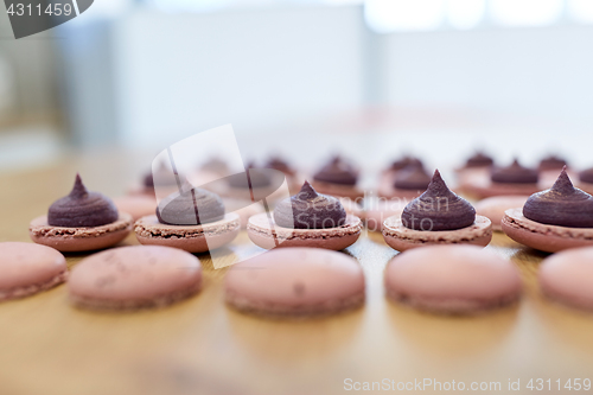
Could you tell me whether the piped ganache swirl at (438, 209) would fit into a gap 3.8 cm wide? Yes.
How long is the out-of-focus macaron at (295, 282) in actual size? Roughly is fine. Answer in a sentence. I'd say 5 cm.
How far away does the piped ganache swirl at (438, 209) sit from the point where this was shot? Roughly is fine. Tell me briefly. About 28 cm.
